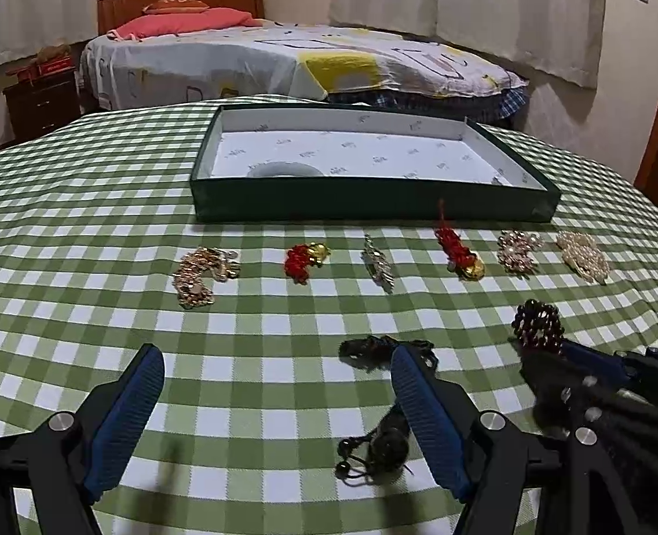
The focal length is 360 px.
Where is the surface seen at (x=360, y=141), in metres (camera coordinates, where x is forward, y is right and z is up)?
(0.405, 0.040, 0.148)

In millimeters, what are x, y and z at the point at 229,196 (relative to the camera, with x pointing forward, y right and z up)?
(239, -69, 49)

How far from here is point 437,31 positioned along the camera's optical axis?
1.594m

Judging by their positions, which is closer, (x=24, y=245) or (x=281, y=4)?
(x=24, y=245)

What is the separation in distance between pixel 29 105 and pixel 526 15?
2640mm

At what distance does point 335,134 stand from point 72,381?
1.242ft

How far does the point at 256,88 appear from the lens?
0.677 m

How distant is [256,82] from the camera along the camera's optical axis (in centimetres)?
66.6

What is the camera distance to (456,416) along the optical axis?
8.1 centimetres

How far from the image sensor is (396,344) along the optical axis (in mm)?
170

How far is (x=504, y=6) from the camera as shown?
1216 millimetres

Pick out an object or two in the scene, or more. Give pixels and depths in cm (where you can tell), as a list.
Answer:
- shallow green box (372, 199): 25.9 cm
- silver brooch (377, 266): 21.9 cm
- gold chain (196, 272)
- cord (386, 443)

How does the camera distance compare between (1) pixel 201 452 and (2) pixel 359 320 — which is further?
(2) pixel 359 320

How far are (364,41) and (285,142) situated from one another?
3.283ft

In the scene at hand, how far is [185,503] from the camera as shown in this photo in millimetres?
107

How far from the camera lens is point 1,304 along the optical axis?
16.0cm

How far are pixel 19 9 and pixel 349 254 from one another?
2526mm

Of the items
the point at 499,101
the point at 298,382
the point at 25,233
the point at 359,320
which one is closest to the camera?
the point at 298,382
